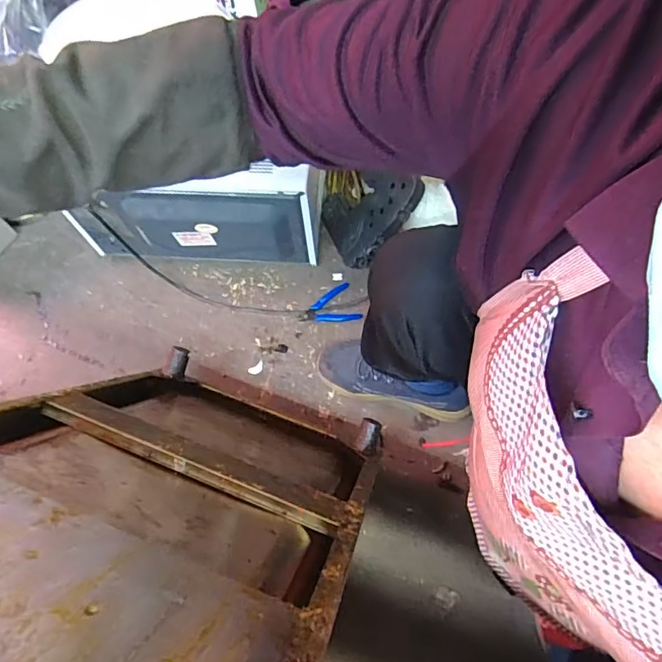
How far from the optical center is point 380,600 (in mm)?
811

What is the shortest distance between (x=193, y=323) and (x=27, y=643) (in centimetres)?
77.6

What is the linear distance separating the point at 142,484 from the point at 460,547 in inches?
21.76

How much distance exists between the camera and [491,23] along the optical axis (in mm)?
229

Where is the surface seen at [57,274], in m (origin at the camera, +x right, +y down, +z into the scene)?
(-0.574, -0.118, 1.054)

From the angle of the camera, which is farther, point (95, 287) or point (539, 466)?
point (95, 287)

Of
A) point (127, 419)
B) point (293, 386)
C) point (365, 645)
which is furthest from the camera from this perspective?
point (293, 386)

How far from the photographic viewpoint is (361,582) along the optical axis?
2.692 feet

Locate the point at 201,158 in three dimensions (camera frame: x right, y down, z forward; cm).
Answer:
(-9.6, -12.8, 36.8)

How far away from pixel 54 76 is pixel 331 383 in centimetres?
71.3

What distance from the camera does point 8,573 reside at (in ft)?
1.016

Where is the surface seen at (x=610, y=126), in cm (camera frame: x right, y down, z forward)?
(11.5, -8.4, 20.4)

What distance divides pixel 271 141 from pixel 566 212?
0.219 meters

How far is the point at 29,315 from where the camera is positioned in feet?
3.391

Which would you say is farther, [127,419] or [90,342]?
[90,342]

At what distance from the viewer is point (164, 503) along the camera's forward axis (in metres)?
0.484

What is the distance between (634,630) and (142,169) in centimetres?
41.9

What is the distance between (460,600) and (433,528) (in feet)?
0.361

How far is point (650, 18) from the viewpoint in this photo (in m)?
0.187

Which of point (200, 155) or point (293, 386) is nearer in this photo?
point (200, 155)

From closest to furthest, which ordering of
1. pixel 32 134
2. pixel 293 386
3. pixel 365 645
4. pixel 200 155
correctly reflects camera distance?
pixel 32 134
pixel 200 155
pixel 365 645
pixel 293 386

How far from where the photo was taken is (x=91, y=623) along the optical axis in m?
0.294

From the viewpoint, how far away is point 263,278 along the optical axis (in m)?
1.040
